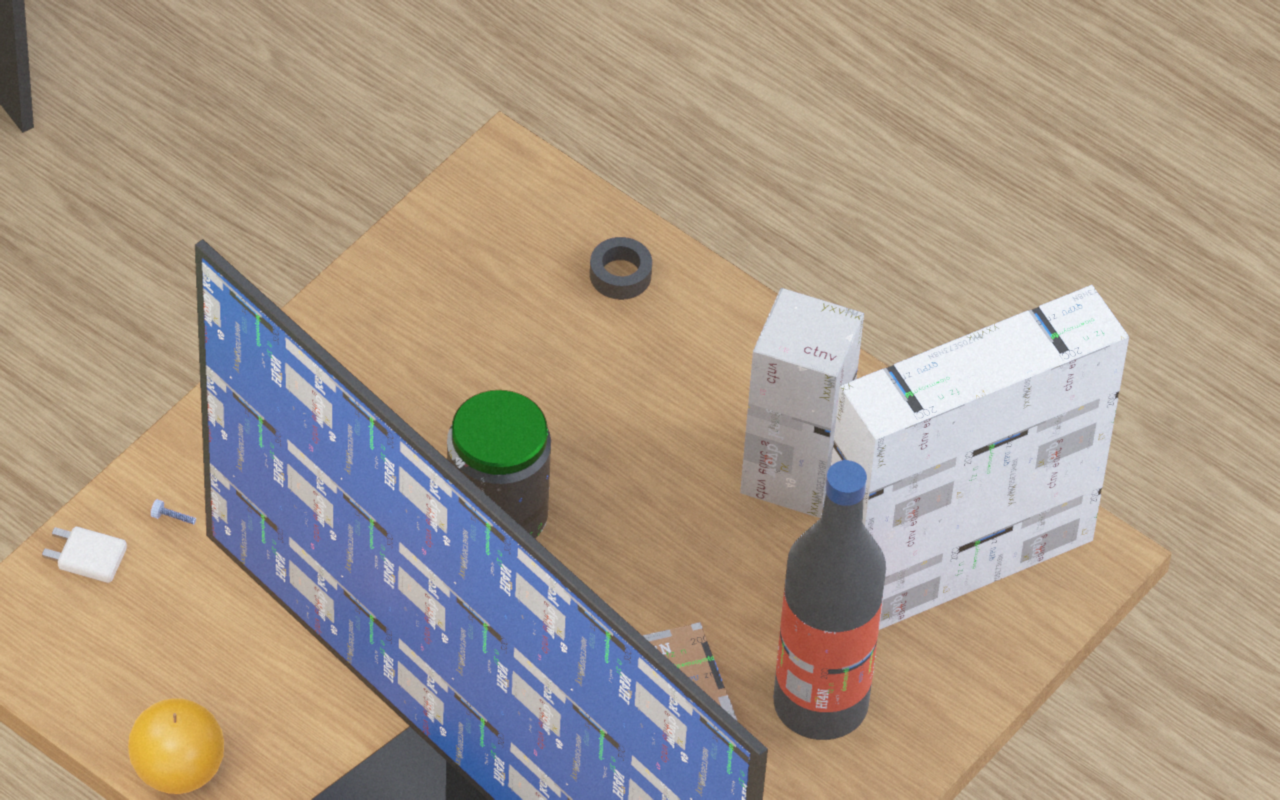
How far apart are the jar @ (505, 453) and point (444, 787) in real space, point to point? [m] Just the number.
0.27
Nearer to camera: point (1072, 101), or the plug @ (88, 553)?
plug @ (88, 553)
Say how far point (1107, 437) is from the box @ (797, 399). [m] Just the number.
0.25
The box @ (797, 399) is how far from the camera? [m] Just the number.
4.44
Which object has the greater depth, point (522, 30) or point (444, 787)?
point (522, 30)
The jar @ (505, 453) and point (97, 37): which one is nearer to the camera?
jar @ (505, 453)
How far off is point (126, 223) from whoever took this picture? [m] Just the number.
5.85
